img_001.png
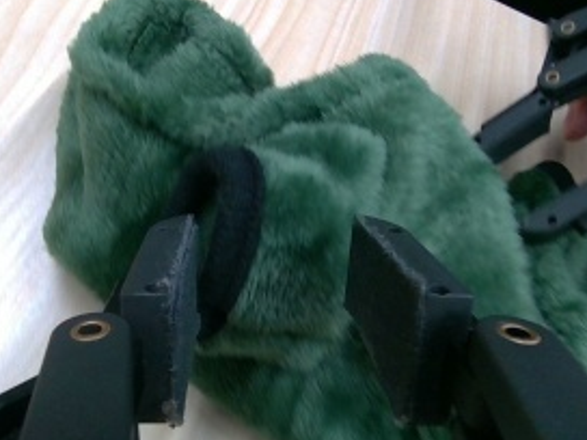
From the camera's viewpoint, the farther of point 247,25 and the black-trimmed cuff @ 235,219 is point 247,25.
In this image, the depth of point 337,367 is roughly 14 centimetres.
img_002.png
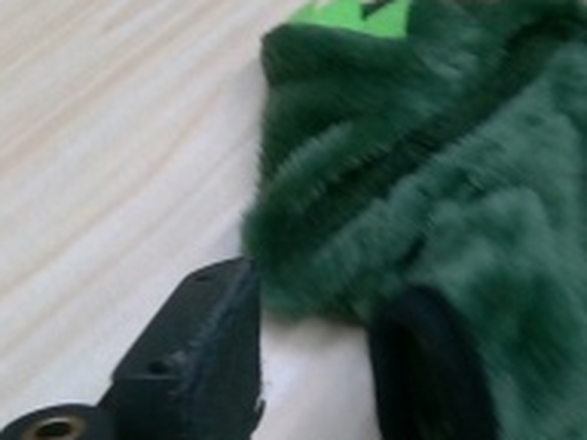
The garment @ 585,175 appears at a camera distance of 17 centimetres.
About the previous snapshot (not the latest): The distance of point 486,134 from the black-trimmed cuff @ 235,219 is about 14 centimetres.
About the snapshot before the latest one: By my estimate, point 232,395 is 14 centimetres from the camera.
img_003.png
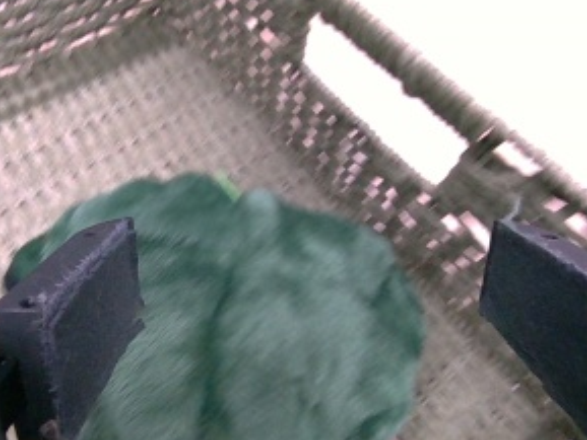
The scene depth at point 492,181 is 15 centimetres.
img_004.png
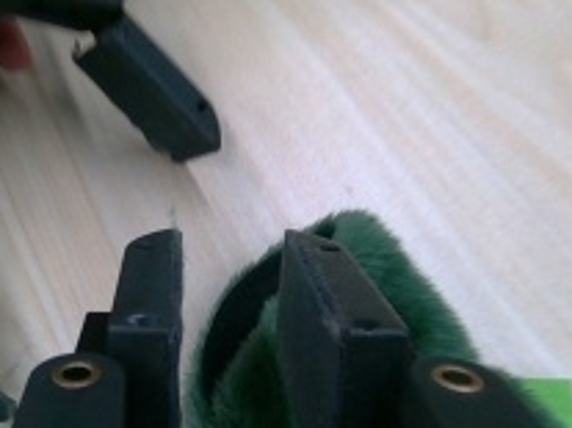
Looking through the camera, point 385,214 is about 17 centimetres away.
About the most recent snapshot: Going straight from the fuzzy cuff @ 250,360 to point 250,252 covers 6 centimetres.
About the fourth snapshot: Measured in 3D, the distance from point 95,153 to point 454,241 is 10 centimetres.
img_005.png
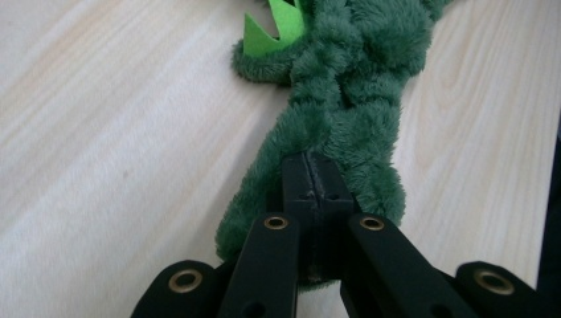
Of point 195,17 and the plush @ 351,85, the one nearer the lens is the plush @ 351,85.
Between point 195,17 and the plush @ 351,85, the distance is 8 centimetres.
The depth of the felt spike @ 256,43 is 12 centimetres.
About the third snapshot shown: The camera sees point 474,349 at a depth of 21 centimetres.
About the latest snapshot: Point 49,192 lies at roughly 9 centimetres from the camera.
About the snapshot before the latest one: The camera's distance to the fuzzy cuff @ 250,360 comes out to 10 centimetres.
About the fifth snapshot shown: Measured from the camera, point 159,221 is 10 centimetres away.
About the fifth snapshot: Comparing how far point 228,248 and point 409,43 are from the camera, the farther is point 409,43.
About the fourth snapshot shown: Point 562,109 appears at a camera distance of 19 centimetres.
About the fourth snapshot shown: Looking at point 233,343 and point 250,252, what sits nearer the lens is point 233,343.
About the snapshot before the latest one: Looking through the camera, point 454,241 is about 16 centimetres away.
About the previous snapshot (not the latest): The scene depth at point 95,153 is 17 centimetres.
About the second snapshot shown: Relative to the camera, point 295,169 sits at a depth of 18 centimetres.
